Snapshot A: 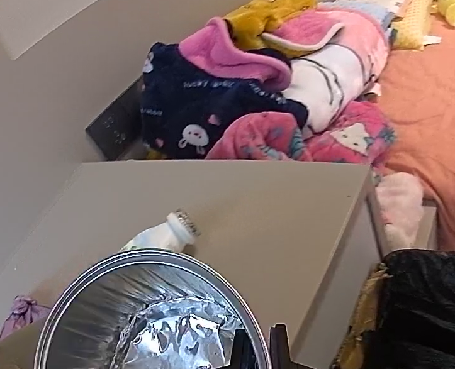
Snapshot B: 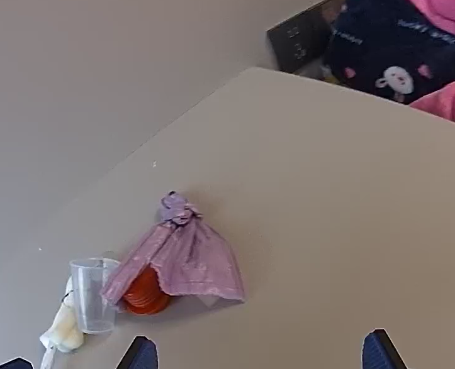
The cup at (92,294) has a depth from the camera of 279 millimeters.
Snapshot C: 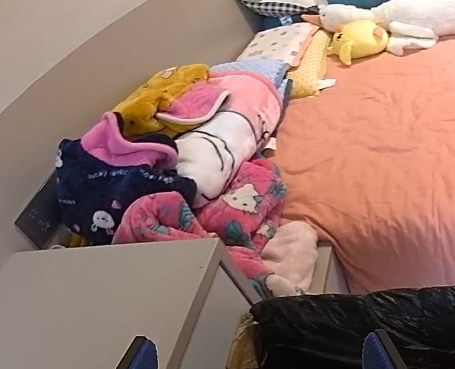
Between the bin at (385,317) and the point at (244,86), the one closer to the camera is the bin at (385,317).
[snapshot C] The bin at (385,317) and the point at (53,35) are 892 millimeters apart.
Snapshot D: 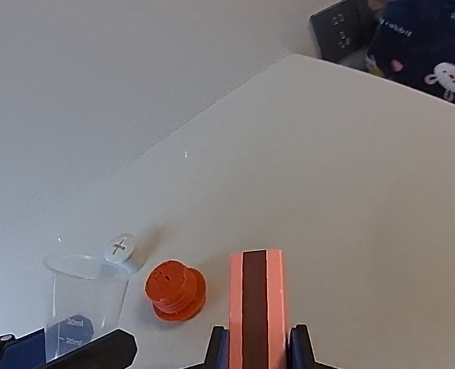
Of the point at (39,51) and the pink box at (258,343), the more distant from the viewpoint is the point at (39,51).
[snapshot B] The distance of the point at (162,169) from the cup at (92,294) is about 197 millimeters.
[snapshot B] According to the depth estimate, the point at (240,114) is 469 millimeters from the camera.
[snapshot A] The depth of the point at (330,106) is 690 millimeters.
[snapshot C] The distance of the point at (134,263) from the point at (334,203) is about 473 millimeters.
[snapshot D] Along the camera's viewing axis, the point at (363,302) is 225 millimeters out.
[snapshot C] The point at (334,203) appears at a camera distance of 783 millimeters.
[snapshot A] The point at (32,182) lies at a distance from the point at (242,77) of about 368 millimeters.
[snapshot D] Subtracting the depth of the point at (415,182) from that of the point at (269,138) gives 114 millimeters.
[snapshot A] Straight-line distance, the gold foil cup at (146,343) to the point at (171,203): 281 millimeters.
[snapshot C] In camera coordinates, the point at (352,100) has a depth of 1065 millimeters.
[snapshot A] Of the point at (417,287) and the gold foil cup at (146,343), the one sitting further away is the point at (417,287).
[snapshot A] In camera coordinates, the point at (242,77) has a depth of 563 millimeters.
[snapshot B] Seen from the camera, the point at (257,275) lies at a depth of 286 millimeters.
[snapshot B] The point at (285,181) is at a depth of 350 millimeters.
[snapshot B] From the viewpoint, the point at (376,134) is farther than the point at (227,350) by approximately 102 millimeters.
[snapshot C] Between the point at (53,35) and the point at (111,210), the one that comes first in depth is the point at (111,210).
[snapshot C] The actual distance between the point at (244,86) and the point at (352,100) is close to 328 millimeters.
